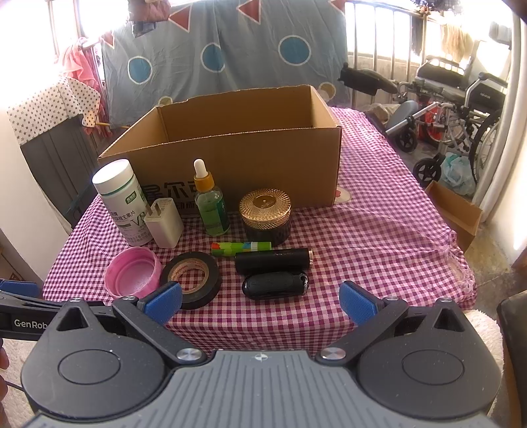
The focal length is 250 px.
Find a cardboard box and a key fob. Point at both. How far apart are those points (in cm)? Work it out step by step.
Cardboard box: pixel (271, 137), depth ≈ 24.5 cm
Key fob: pixel (273, 284), depth ≈ 22.3 cm
Offset across the image ≈ 14.6 cm
Depth offset = 24.5 − 22.3 = 2.2 cm
Total distance = √(offset across the image² + depth offset²) = √(14.6² + 2.2²) = 14.8 cm
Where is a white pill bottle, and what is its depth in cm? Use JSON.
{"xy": [116, 183], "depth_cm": 23.2}
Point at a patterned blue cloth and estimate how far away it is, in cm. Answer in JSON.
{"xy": [214, 46], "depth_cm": 123.7}
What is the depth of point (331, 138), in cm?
24.3
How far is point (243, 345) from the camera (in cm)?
21.7
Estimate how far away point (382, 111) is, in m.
1.302
